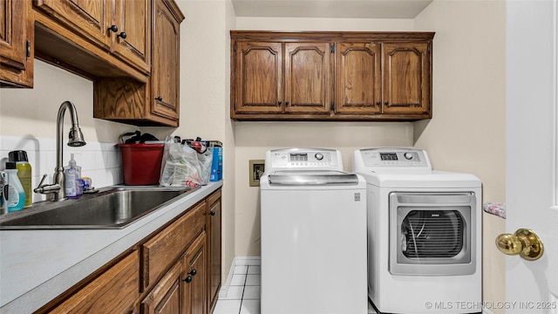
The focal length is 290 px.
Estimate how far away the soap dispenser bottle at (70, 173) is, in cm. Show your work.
Endpoints: (70, 153), (72, 197)
Real size ≈ 19.5 cm
Size in the image = √((72 − 70)² + (197 − 153)²) = 44 px
Depth = focal length × real size ÷ size in the image = 290 × 19.5 ÷ 44 = 128.5 cm
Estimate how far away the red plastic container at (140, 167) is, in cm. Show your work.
Endpoints: (116, 145), (164, 145)
Real size ≈ 30.0 cm
Size in the image = 164 − 116 = 48 px
Depth = focal length × real size ÷ size in the image = 290 × 30.0 ÷ 48 = 181.2 cm
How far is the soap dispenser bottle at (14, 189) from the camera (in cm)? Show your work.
Endpoints: (11, 161), (16, 211)
Real size ≈ 17.5 cm
Size in the image = √((16 − 11)² + (211 − 161)²) = 50 px
Depth = focal length × real size ÷ size in the image = 290 × 17.5 ÷ 50 = 101.5 cm
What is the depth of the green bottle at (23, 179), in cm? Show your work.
Endpoints: (12, 150), (31, 205)
Real size ≈ 21.8 cm
Size in the image = √((31 − 12)² + (205 − 150)²) = 58 px
Depth = focal length × real size ÷ size in the image = 290 × 21.8 ÷ 58 = 109.0 cm
